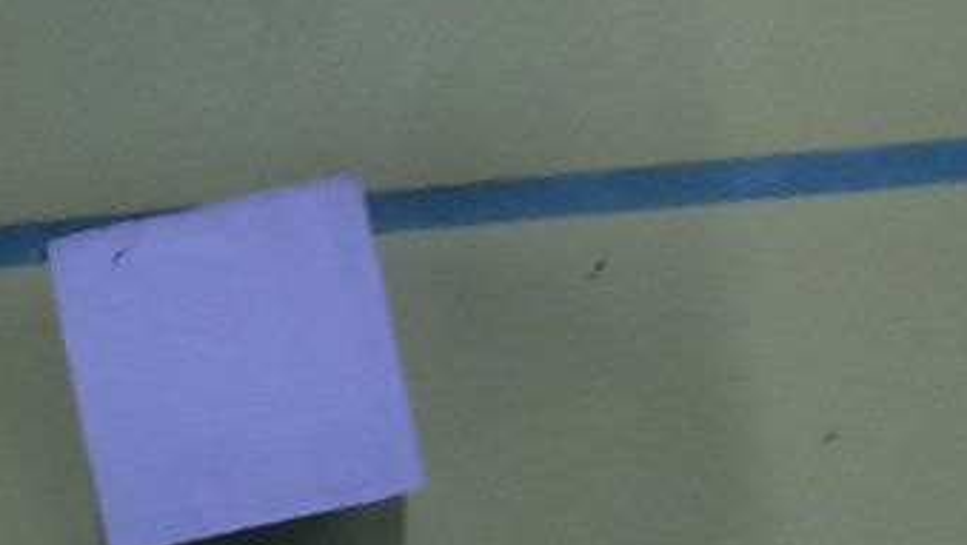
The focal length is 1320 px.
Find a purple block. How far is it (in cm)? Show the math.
Position in the image: (241, 389)
Endpoints: (200, 209), (269, 524)
Apparent size = √((269 - 200)² + (524 - 209)²) = 322 px
Real size ≈ 5.9 cm
Depth = focal length · real size / apparent size = 1320 · 5.9 / 322 = 24.2 cm
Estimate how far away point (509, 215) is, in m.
0.30
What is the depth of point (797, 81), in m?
0.30
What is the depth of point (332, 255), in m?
0.24
